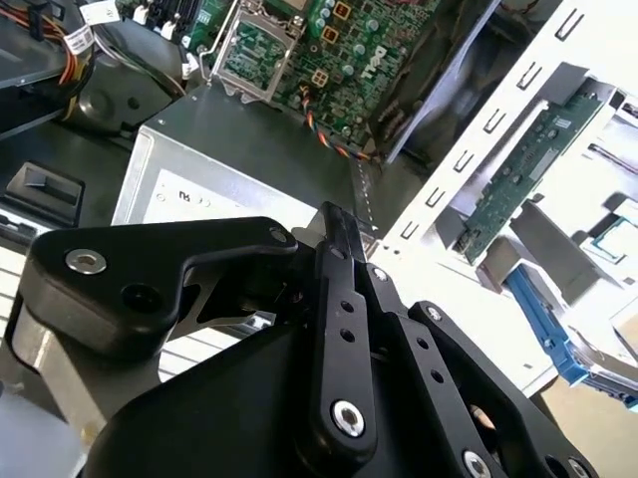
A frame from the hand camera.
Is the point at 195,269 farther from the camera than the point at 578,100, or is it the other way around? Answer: The point at 578,100
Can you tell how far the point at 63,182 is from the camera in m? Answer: 0.221 metres
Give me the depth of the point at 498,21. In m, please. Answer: 0.178 metres
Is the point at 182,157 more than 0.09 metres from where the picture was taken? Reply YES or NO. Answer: YES
